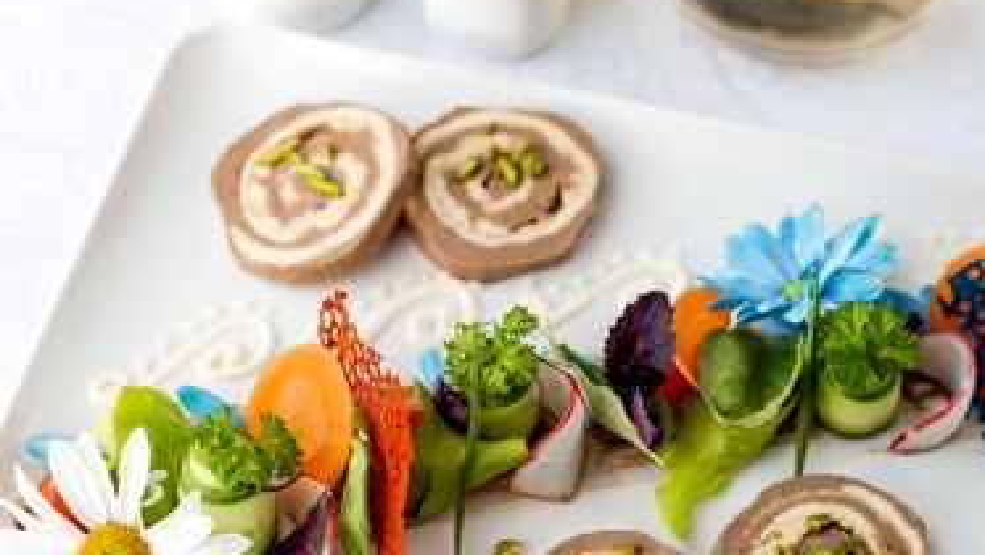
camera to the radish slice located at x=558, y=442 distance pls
Roughly 31.1 inches.
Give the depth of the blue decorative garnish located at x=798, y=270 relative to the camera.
Roughly 32.6 inches.
